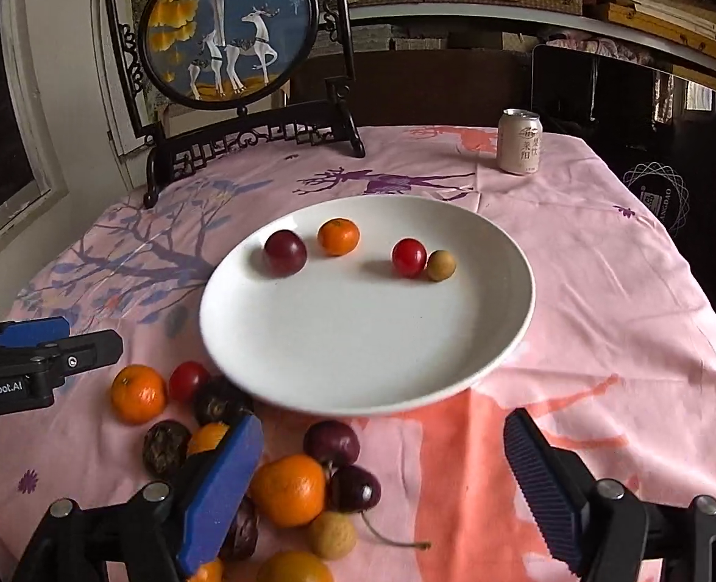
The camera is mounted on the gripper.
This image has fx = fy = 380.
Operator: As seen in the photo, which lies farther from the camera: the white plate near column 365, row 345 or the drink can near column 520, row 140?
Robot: The drink can.
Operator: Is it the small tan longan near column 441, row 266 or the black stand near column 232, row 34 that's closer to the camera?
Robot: The small tan longan.
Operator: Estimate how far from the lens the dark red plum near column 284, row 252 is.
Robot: 319 mm.
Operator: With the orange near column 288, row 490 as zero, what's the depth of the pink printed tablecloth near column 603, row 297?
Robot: 113 mm.
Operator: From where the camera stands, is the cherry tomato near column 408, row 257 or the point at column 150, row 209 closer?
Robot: The cherry tomato near column 408, row 257.
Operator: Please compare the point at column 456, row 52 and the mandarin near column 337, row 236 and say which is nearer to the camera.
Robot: The mandarin near column 337, row 236.
